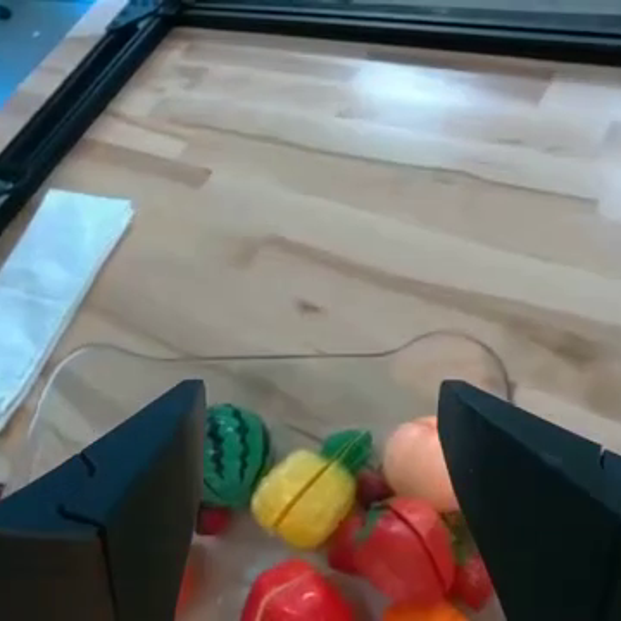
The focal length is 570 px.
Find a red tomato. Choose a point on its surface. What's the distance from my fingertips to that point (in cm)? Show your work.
Where the fingertips would meet: at (338, 405), depth ~ 10.9 cm
Red tomato: at (402, 551), depth ~ 26.4 cm
Forward = object depth - fingertip depth = 26.4 - 10.9 = 15.5 cm
Right of the fingertips ~ 4.5 cm
Down from the fingertips ~ 9.5 cm
Straight-line distance = sqrt(forward**2 + right**2 + down**2) = sqrt(15.5**2 + 4.5**2 + 9.5**2) = 18.7 cm
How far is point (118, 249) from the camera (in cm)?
52.0
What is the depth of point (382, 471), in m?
0.31
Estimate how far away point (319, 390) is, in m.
0.38
